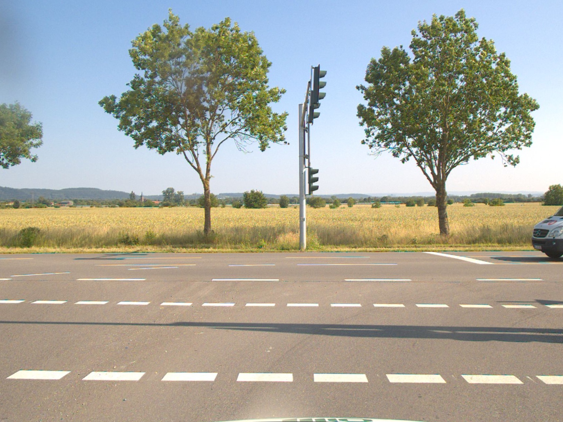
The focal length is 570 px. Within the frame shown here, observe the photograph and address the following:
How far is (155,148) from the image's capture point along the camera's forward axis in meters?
35.7

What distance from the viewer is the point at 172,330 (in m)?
7.27

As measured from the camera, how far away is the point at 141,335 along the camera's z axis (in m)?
6.98

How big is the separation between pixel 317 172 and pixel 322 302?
16187 mm

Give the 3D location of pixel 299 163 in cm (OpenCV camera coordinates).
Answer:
(78, -199, 2487)

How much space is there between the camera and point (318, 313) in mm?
8427

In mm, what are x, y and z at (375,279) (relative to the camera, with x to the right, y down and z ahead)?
(2132, 1472, 12801)

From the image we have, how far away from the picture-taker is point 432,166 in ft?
116

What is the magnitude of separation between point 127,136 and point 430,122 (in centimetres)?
1761

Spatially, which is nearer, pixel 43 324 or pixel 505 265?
pixel 43 324

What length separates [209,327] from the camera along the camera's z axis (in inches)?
296

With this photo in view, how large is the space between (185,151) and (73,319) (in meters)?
27.2

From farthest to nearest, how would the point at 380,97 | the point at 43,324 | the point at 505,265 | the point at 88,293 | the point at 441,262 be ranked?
the point at 380,97 → the point at 441,262 → the point at 505,265 → the point at 88,293 → the point at 43,324

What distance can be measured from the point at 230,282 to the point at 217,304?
289 centimetres

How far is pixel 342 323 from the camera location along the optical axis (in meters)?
7.59

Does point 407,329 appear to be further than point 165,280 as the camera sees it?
No

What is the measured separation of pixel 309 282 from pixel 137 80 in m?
22.0

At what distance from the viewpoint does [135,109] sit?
29793 millimetres

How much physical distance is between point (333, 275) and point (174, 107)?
23.8 metres

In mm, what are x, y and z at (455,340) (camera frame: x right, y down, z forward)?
(2030, 1446, 6589)

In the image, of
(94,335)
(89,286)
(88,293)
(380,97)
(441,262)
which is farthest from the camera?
(380,97)

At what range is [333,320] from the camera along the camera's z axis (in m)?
7.87

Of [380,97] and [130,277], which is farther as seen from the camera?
[380,97]
